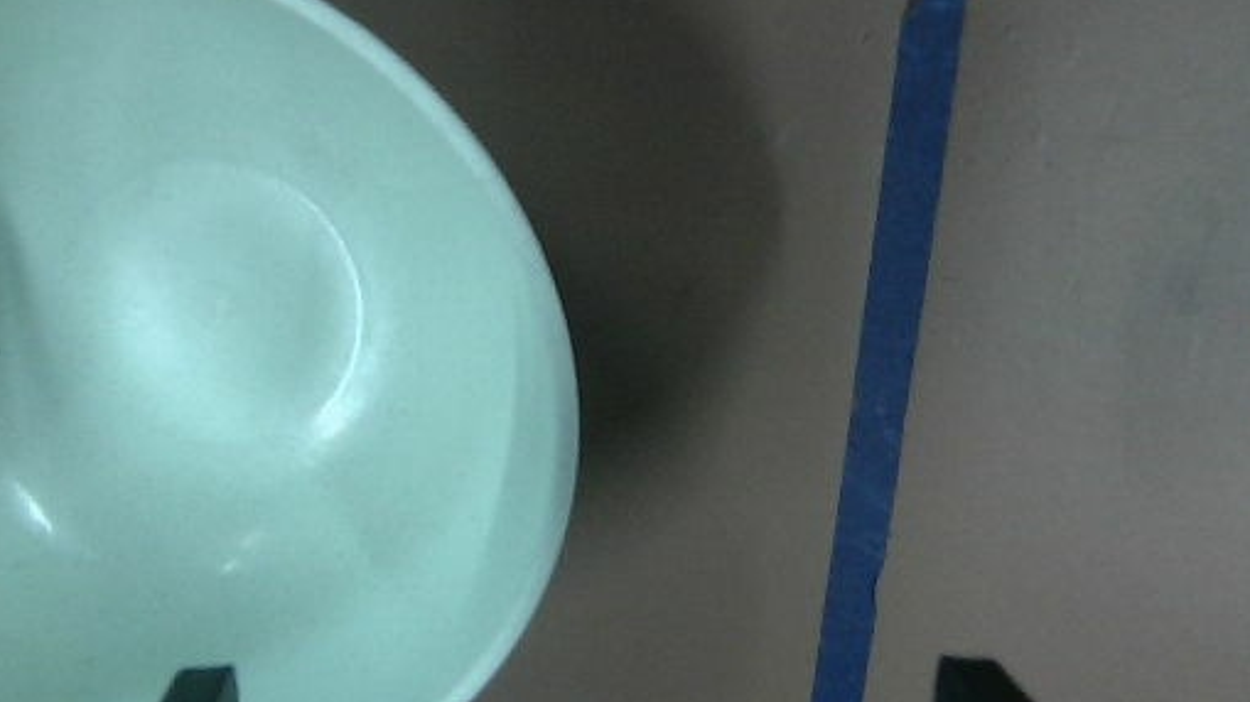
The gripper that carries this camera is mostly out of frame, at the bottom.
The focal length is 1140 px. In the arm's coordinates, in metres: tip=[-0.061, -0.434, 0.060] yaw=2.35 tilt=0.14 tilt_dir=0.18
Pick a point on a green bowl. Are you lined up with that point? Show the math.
Green bowl: at (121, 354)
Where the gripper would land: (583, 514)
Gap right in the picture ≈ -0.084 m
Gap up in the picture ≈ 0.033 m
Picture right, in the arm's axes = (cos(yaw), sin(yaw)) = (cos(2.35), sin(2.35)) = (-0.703, 0.711)
Picture up, in the arm's axes = (-sin(yaw), cos(yaw)) = (-0.711, -0.703)
Move = gap right · picture right + gap up · picture up = -0.084 · (-0.703, 0.711) + 0.033 · (-0.711, -0.703) = (0.036, -0.083) m
New position = tip + move = (-0.061, -0.434) + (0.036, -0.083) = (-0.025, -0.517) m
Length of the move = √(0.036² + (-0.083)²) = 0.090 m
Lined up (within 0.02 m)? 0.090 ≥ 0.02, so no
